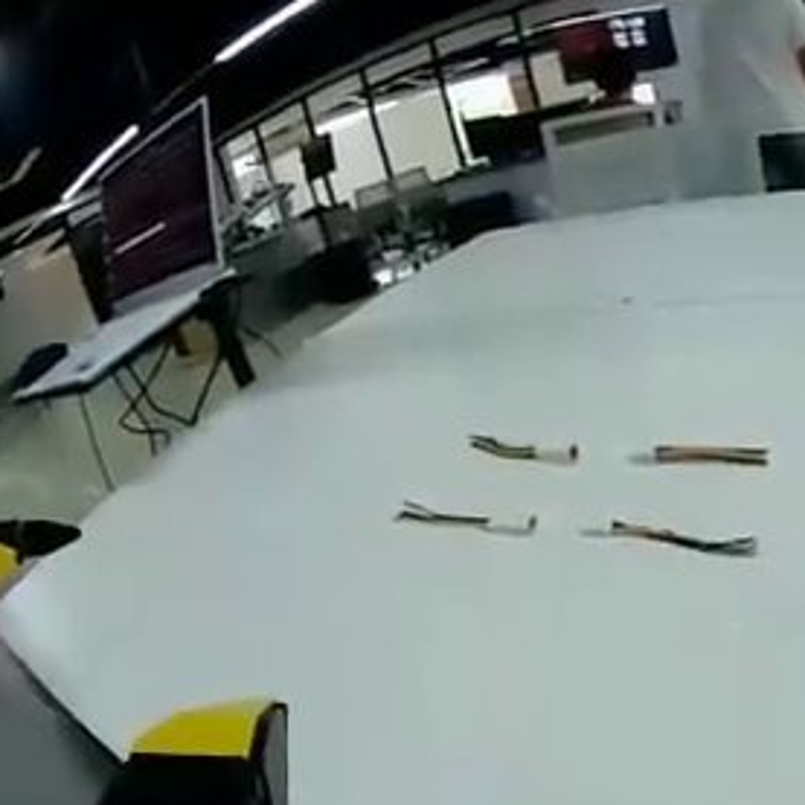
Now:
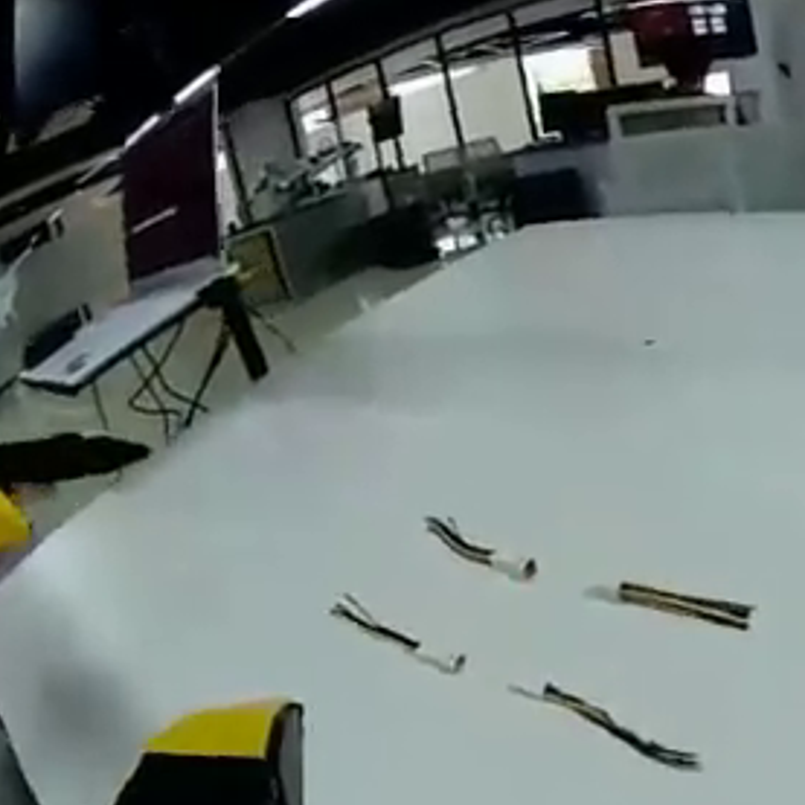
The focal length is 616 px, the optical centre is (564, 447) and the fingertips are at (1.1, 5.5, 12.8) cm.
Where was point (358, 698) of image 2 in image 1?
[442, 571]
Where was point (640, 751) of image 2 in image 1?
[703, 550]
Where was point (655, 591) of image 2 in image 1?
[685, 448]
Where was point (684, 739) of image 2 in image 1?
[738, 533]
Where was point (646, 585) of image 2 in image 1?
[677, 445]
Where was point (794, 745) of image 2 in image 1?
out of view
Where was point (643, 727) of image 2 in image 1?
[703, 534]
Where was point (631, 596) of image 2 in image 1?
[665, 455]
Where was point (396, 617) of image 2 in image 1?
[460, 507]
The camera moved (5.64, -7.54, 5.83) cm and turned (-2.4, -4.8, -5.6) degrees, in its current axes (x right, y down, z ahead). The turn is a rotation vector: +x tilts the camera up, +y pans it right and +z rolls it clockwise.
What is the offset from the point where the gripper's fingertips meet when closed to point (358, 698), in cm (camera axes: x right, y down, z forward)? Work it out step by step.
In image 1: (442, 571)
Lens distortion: too large to triangulate
Depth ≈ 26.8 cm
Right of the camera ≈ -9.9 cm
Down from the camera ≈ 12.1 cm
From the fingertips = (right, down, depth) - fingertips = (-9.9, 12.1, 26.8) - (1.1, 5.5, 12.8) = (-11.0, 6.6, 14.0) cm
Between the fingers? no
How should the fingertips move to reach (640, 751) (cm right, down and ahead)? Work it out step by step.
In image 1: (703, 550)
Lens distortion: too large to triangulate
Depth ≈ 22.2 cm
Right of the camera ≈ 3.0 cm
Down from the camera ≈ 12.0 cm
From the fingertips = (right, down, depth) - fingertips = (3.0, 12.0, 22.2) - (1.1, 5.5, 12.8) = (1.9, 6.5, 9.4) cm
Between the fingers? no
